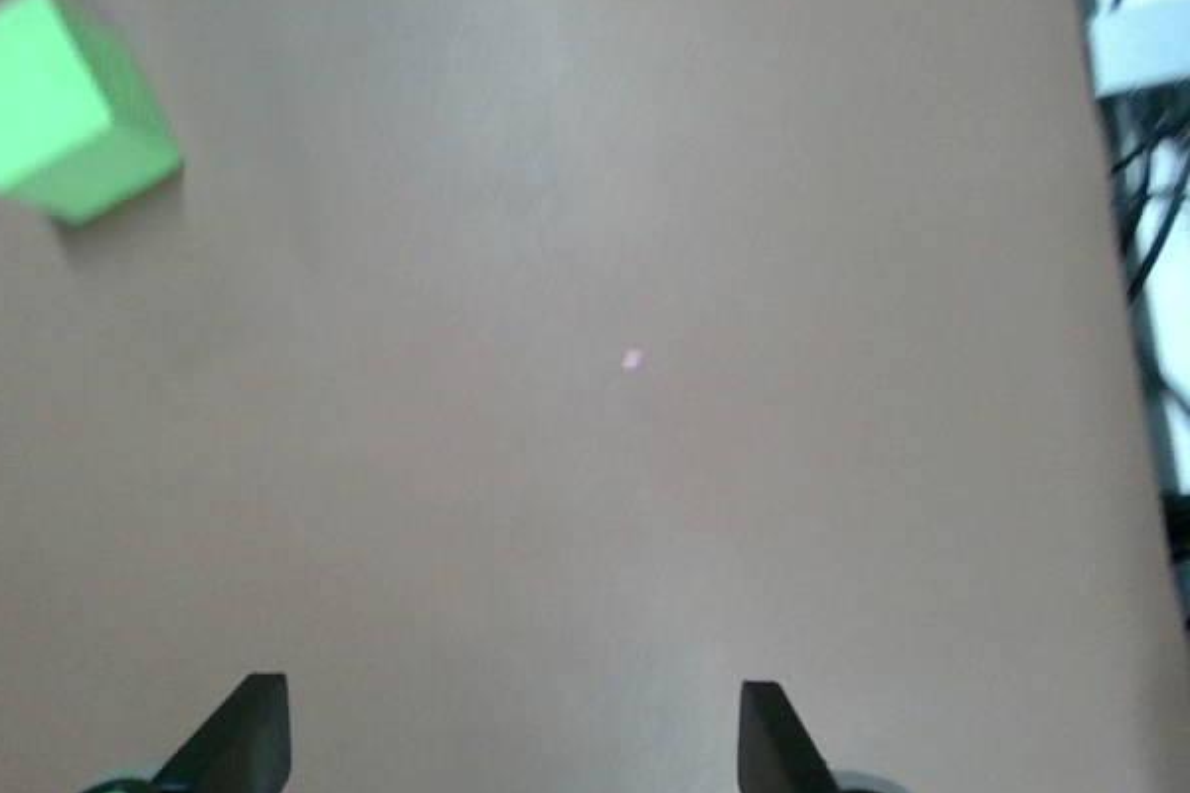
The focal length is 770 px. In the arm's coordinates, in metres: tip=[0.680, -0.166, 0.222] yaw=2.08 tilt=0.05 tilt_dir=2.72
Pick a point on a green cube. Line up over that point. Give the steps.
Green cube: pixel (48, 101)
Where the gripper would land: (526, 527)
Gap right in the image ≈ -0.190 m
Gap up in the image ≈ 0.192 m
Image right, in the arm's axes = (cos(yaw), sin(yaw)) = (cos(2.08), sin(2.08)) = (-0.487, 0.873)
Image up, in the arm's axes = (-sin(yaw), cos(yaw)) = (-0.873, -0.487)
Move = gap right · image right + gap up · image up = -0.190 · (-0.487, 0.873) + 0.192 · (-0.873, -0.487) = (-0.075, -0.259) m
New position = tip + move = (0.680, -0.166) + (-0.075, -0.259) = (0.605, -0.425) m
Distance to move = √((-0.075)² + (-0.259)²) = 0.270 m
Lined up before the move (within 0.02 m)? 0.270 ≥ 0.02, so no
